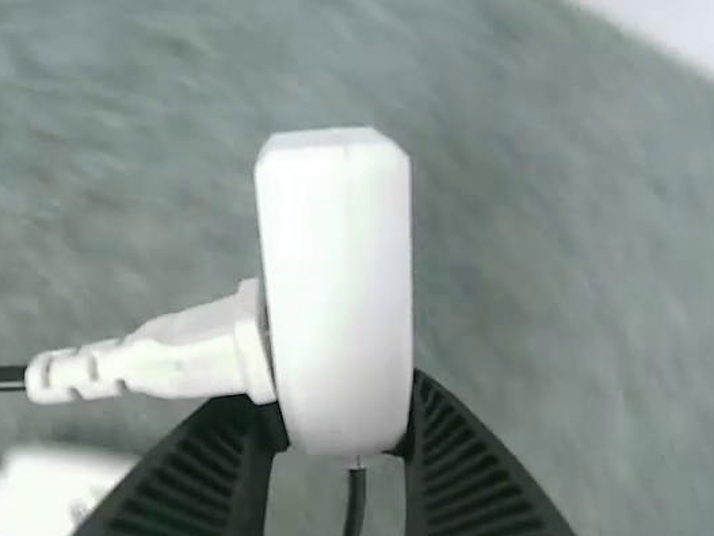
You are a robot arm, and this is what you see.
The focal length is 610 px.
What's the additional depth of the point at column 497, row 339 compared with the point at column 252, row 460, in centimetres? 14.6 cm
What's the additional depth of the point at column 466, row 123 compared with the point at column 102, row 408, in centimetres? 5.7 cm
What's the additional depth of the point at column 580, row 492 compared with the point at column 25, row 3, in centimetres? 4.3 cm
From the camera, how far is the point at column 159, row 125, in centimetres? 21.5 cm
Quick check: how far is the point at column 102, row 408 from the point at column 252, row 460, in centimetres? 11.9 cm
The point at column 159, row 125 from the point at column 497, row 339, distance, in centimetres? 15.1 cm
